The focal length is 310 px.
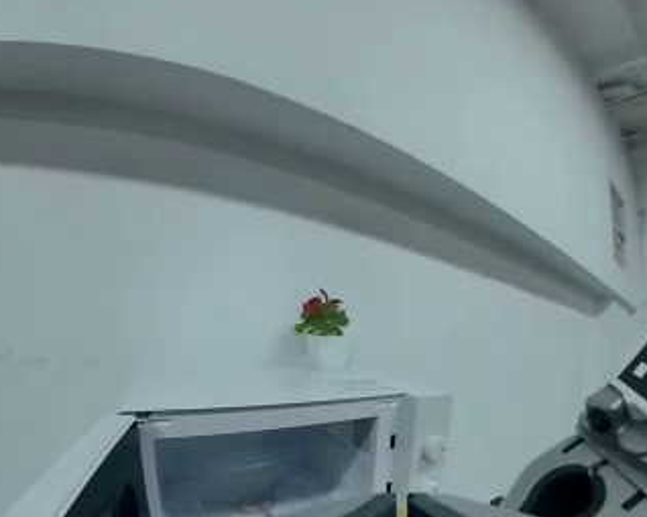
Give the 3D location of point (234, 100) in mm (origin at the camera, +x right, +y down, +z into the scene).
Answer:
(-177, -308, 604)

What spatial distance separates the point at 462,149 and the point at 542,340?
961mm

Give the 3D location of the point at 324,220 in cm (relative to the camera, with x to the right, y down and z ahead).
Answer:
(0.2, -9.1, 76.3)

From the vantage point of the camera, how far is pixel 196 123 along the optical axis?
26.43 inches

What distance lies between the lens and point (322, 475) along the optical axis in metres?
0.489

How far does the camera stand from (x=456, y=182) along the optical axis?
0.765m

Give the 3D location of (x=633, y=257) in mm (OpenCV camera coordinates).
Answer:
(2296, -160, 1630)

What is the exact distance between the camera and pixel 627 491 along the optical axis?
2.98 inches

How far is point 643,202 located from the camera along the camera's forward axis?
1.837m

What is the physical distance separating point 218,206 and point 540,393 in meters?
1.457

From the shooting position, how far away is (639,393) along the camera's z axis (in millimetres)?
96

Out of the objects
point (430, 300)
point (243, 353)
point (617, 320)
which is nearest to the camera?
point (243, 353)

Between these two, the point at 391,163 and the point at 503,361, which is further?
the point at 503,361

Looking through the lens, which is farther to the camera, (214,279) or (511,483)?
(511,483)

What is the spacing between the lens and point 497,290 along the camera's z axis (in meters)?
1.017

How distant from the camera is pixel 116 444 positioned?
0.190 meters

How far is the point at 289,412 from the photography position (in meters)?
0.327

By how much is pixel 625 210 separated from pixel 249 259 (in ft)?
8.400

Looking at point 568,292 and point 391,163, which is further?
point 568,292

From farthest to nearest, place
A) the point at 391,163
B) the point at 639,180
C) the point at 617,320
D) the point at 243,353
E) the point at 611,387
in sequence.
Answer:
the point at 639,180 → the point at 617,320 → the point at 391,163 → the point at 243,353 → the point at 611,387

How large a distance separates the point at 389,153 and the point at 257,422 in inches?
24.57

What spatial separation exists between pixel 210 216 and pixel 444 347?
0.730 meters

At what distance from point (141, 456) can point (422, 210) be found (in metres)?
0.874
